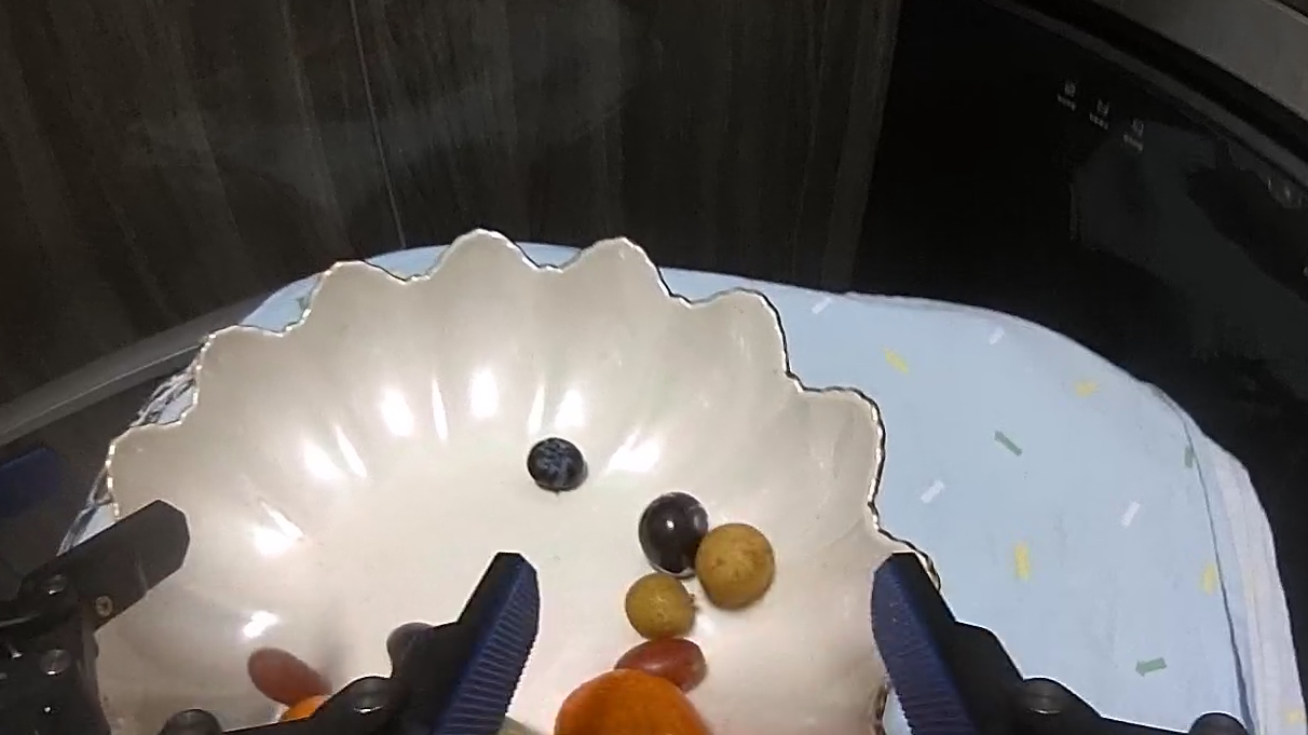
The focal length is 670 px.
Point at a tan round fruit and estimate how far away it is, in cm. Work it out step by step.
Pixel: (736, 563)
Endpoints: (716, 527), (755, 604)
Apparent size = √((755 - 716)² + (604 - 527)²) = 86 px
Physical size ≈ 2.8 cm
Distance from the camera = focal length × physical size / apparent size = 670 × 2.8 / 86 = 21.8 cm
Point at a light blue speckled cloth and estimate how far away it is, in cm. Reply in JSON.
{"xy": [1041, 462], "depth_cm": 27.3}
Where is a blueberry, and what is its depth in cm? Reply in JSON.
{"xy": [556, 462], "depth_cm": 25.0}
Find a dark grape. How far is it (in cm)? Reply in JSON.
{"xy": [675, 527], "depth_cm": 22.0}
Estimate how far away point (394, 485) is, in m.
0.252
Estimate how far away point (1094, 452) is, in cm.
27.3
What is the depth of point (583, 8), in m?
0.399
